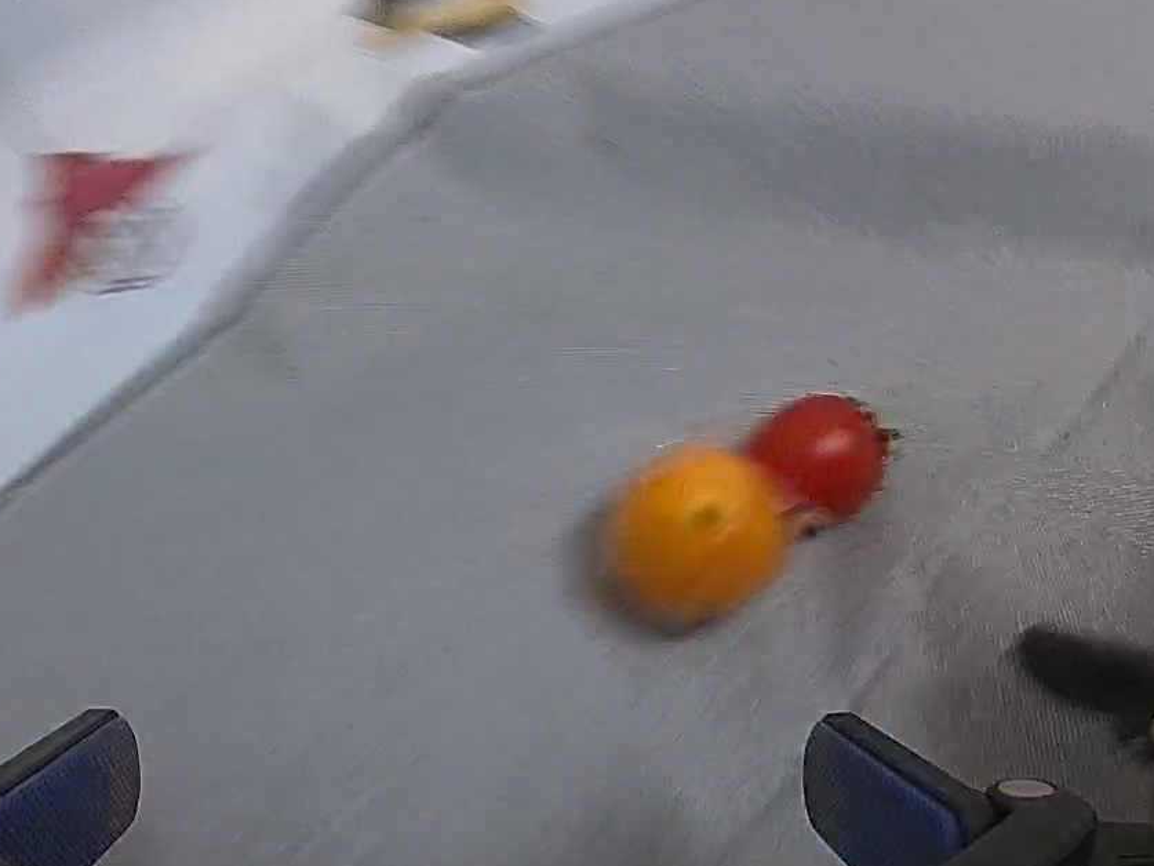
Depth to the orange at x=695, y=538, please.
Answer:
roughly 7.9 inches
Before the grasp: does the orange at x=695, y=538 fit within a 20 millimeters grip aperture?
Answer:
nope
